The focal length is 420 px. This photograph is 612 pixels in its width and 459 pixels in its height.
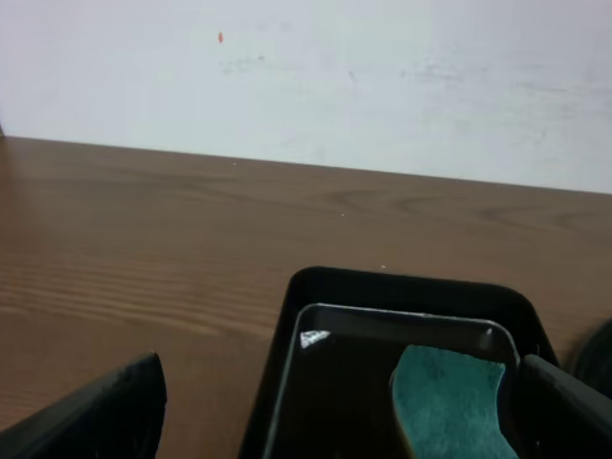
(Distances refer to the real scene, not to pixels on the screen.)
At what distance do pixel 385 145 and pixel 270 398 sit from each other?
16.24 inches

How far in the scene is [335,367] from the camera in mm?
295

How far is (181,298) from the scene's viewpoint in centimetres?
35.9

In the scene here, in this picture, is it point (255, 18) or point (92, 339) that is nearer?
point (92, 339)

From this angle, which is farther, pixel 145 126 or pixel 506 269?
pixel 145 126

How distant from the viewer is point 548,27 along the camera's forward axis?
477 mm

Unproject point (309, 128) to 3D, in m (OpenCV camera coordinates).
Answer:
(0.005, -0.143, 0.585)

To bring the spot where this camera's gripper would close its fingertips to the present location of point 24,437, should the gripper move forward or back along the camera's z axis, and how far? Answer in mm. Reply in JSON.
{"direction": "back", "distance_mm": 34}

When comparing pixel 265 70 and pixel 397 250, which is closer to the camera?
pixel 397 250

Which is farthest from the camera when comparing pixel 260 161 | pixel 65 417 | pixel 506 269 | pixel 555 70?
pixel 260 161

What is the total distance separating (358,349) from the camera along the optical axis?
0.309 meters

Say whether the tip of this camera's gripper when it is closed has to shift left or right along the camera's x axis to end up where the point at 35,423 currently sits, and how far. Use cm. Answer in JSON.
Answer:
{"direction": "left", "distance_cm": 4.7}

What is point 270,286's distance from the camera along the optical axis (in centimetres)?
37.7

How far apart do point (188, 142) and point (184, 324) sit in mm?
366

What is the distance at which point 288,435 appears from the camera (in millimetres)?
250

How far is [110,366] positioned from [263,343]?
10.6 cm

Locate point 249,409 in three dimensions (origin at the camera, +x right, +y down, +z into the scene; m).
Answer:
(-0.036, 0.117, 0.270)

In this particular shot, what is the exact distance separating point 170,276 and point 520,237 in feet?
1.250

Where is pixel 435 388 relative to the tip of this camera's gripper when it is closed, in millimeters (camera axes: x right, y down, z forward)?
(73, 64, 153)

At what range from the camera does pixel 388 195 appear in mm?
539

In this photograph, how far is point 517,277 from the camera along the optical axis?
397 mm

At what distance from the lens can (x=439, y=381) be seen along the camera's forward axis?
25.1 cm

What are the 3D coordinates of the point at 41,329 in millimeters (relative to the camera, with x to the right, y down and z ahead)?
(-199, 76, 327)

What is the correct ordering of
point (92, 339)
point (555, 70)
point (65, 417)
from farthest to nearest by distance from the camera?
point (555, 70)
point (92, 339)
point (65, 417)

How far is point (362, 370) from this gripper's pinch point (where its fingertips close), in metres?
0.212

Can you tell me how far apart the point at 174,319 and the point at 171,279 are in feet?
0.171

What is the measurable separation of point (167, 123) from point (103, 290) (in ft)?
1.072
